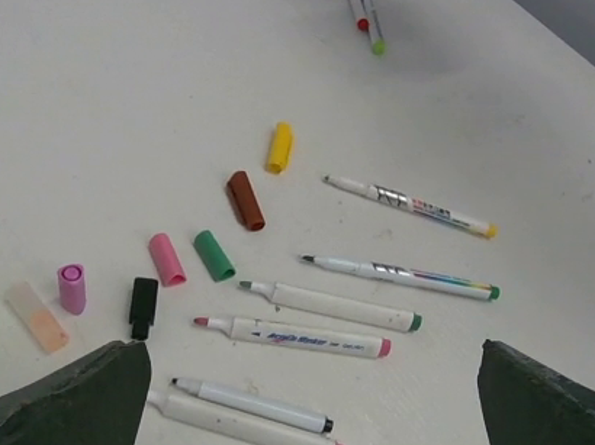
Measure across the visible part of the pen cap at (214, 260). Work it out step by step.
Real size ≈ 3.3 cm
Opposite edges: (197, 233), (227, 279)
Size in the image = sqrt((227 - 197)^2 + (279 - 233)^2) = 55 px
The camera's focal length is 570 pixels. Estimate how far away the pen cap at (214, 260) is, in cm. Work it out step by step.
Distance = focal length * real size / size in the image = 570 * 3.3 / 55 = 34.2 cm
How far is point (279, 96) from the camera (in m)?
0.43
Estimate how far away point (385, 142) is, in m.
0.44
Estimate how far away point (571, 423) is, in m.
0.10
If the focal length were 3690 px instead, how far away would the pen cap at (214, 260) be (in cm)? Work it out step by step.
Distance = focal length * real size / size in the image = 3690 * 3.3 / 55 = 221.4 cm
